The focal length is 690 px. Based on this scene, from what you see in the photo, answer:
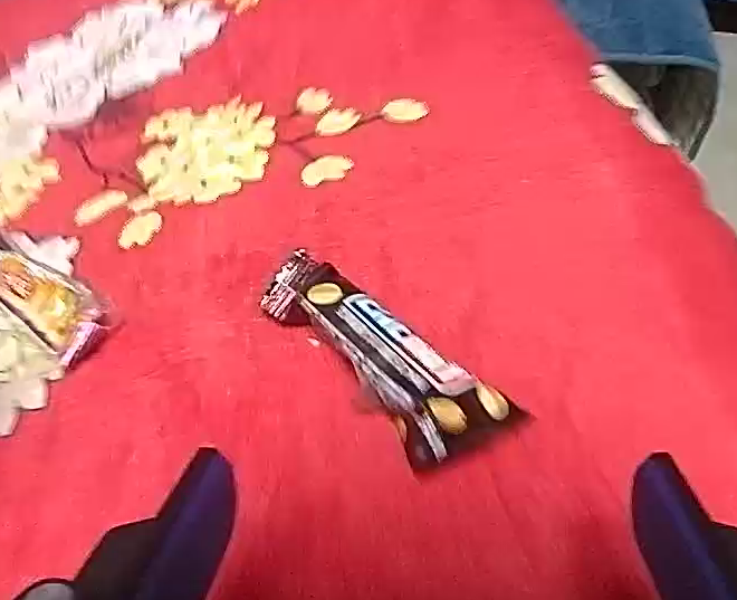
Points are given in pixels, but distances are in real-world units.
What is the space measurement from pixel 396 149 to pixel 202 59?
0.148m

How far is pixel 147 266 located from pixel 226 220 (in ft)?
0.106

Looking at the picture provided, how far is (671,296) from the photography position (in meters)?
0.187

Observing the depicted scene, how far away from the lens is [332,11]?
357 mm

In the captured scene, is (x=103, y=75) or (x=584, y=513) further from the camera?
(x=103, y=75)

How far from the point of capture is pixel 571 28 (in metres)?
0.327

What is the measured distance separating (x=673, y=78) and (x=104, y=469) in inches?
33.05

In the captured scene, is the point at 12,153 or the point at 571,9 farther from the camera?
the point at 571,9

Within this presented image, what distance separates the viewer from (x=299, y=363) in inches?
7.55

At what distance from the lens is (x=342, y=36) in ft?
1.092

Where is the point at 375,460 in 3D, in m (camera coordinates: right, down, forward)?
(0.001, 0.040, 0.167)

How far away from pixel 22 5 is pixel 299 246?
414 millimetres

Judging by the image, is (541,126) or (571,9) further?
(571,9)

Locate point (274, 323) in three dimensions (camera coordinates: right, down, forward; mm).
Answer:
(-28, 7, 203)

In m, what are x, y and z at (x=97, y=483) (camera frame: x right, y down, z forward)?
(-0.074, 0.049, 0.172)

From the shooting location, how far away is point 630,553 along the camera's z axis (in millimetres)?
139

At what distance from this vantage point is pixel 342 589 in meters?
0.145

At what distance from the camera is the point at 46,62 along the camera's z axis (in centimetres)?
38.0

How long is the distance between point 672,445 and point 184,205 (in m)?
0.186

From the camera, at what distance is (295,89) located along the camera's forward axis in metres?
0.298

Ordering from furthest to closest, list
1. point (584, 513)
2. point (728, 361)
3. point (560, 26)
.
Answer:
point (560, 26)
point (728, 361)
point (584, 513)

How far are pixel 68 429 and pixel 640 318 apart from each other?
0.555 ft

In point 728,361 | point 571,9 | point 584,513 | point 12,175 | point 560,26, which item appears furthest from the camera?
point 571,9
